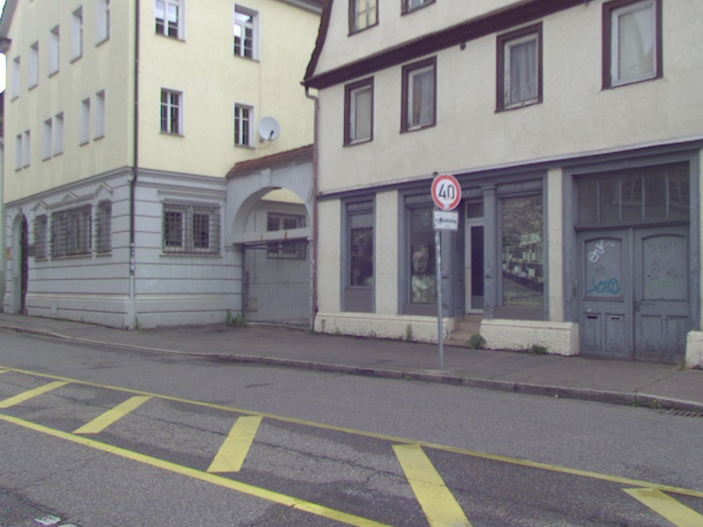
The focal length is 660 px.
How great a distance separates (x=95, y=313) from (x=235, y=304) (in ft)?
14.0

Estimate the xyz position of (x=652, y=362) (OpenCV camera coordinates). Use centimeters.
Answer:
(519, 165, 1143)

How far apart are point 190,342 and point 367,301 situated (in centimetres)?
449

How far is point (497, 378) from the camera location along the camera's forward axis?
33.3 ft

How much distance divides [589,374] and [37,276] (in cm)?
2094

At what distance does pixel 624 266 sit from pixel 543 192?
213cm

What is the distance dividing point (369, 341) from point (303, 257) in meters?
8.12

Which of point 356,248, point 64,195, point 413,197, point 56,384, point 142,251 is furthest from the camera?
point 64,195

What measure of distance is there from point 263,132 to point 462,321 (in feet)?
33.1

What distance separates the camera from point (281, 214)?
74.4ft

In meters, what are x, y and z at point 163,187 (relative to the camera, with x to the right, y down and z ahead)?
(-5.58, -2.21, 19.72)

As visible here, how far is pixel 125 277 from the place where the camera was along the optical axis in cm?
1894

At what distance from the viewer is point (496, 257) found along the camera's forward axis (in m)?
13.7

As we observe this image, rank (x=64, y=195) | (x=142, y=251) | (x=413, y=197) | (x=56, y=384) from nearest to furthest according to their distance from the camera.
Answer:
(x=56, y=384) < (x=413, y=197) < (x=142, y=251) < (x=64, y=195)

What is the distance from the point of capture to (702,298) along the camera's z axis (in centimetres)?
1076

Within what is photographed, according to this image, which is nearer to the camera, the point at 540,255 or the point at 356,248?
the point at 540,255

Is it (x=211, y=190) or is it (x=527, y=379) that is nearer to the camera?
(x=527, y=379)

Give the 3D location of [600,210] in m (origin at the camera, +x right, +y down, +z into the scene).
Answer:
(5.02, -1.03, 13.43)

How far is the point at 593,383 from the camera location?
9.57 meters

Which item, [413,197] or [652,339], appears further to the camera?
[413,197]

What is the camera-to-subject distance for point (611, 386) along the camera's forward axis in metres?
9.26

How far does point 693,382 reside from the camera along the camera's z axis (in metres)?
9.38

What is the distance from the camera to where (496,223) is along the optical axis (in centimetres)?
1376
